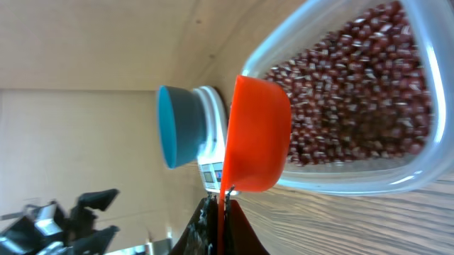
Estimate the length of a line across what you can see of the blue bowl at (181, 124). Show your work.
Physical size: about 13.7 cm
Edges: (177, 88), (186, 163)
Apparent size = sqrt((186 - 177)^2 + (163 - 88)^2) = 76 px
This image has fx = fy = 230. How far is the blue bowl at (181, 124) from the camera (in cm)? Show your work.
Depth = focal length * physical size / apparent size = 230 * 13.7 / 76 = 41.5 cm
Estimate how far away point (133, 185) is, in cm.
113.7
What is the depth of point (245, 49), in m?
0.356
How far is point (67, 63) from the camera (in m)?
0.764
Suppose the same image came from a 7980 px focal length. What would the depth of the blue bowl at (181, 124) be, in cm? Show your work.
Depth = focal length * physical size / apparent size = 7980 * 13.7 / 76 = 1438.5 cm
